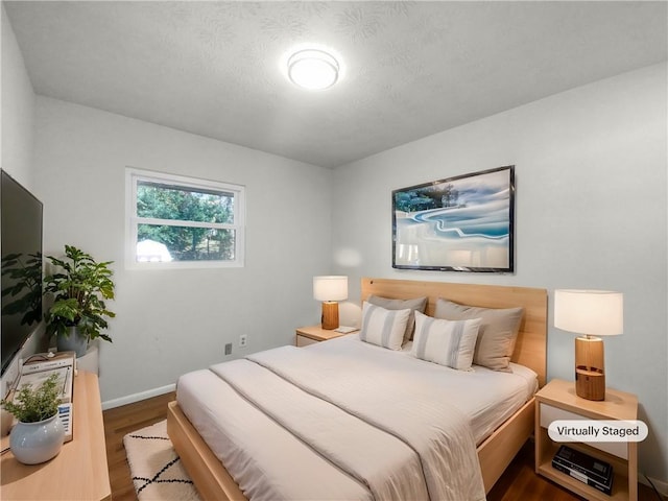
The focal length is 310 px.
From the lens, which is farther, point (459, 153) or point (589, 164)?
point (459, 153)

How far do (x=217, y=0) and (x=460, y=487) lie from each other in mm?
2528

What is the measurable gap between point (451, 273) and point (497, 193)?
0.81 metres

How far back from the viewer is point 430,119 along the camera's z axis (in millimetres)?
2764

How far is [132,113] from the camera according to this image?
2688 millimetres

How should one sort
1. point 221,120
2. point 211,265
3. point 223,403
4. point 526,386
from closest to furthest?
1. point 223,403
2. point 526,386
3. point 221,120
4. point 211,265

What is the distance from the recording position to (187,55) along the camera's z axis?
1.90 meters

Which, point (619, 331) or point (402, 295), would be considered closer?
point (619, 331)

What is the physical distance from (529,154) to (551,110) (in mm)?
335

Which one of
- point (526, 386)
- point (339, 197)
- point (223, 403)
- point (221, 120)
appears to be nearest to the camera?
point (223, 403)

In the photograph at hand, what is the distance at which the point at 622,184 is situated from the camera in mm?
2043

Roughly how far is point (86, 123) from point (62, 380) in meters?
2.06

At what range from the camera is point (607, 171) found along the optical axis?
6.89 ft

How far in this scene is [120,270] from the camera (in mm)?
2750

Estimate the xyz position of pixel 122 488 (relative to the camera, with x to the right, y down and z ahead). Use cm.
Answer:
(-122, 138, 180)

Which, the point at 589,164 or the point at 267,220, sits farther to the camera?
the point at 267,220

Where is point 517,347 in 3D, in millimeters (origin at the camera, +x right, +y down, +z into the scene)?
(1438, 758, 2449)

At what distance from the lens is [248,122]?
2852 millimetres

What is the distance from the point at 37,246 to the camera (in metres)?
1.74

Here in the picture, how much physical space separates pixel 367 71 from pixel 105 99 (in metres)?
2.06

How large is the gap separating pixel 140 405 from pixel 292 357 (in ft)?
5.17

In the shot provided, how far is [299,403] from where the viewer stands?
1645mm

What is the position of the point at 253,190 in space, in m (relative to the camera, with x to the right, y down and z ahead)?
(-0.93, -0.69, 3.57)
